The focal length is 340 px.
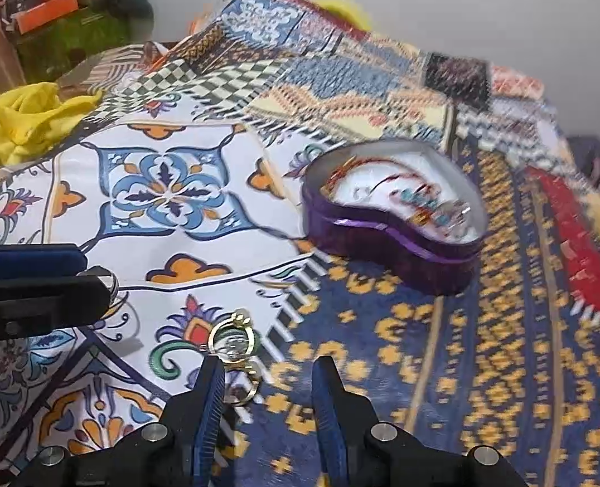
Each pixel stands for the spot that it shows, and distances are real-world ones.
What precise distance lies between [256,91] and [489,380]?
0.29 metres

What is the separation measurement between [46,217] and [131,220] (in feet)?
0.16

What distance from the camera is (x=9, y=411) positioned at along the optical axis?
0.08 metres

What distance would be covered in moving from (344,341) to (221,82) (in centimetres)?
26.7

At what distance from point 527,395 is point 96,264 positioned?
20.5 centimetres

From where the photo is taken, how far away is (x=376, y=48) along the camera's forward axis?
0.64m

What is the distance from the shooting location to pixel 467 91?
57.9 centimetres

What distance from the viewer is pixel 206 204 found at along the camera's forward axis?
20.5cm

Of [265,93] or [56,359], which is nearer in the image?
[56,359]

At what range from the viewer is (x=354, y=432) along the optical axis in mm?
75

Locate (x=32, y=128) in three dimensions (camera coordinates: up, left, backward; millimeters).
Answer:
(206, 424, -414)

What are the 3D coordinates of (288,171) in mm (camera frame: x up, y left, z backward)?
(50, 8, -237)

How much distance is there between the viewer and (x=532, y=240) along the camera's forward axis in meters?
0.19

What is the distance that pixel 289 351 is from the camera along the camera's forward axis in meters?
0.14

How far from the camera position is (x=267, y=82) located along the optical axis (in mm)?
316

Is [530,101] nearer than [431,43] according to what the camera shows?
Yes

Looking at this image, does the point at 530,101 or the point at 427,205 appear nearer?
the point at 427,205

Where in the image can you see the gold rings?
[246, 388]
